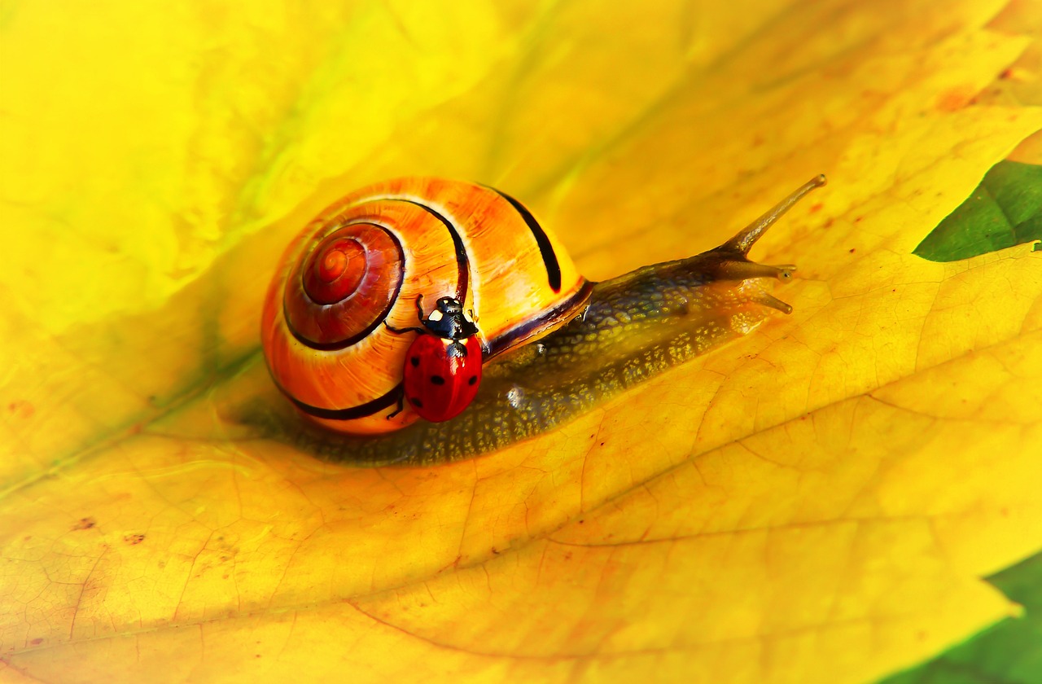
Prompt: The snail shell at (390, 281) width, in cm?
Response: Just about 2.0 centimeters.

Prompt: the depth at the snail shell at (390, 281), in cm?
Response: 7.0 centimeters from the camera.

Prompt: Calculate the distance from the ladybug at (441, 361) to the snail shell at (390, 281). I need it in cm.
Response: I get 0.7 centimeters.

